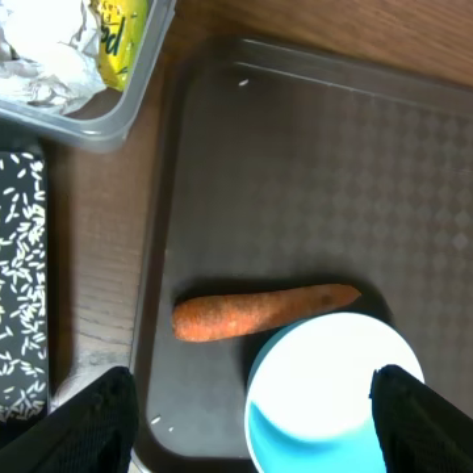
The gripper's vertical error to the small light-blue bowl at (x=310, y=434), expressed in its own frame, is 18.9 centimeters down.
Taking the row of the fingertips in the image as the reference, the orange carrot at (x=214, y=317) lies above it.
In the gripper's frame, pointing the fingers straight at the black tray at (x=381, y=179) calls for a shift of 9.8 centimeters right and 3.0 centimeters down.
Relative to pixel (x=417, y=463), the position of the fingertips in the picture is higher.
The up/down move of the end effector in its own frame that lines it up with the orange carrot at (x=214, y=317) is 8.8 centimeters down.
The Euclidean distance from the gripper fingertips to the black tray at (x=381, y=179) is 25.9 centimeters.
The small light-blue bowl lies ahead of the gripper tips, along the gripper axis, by 14.2 centimeters.
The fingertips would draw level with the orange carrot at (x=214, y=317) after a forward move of 14.4 centimeters.
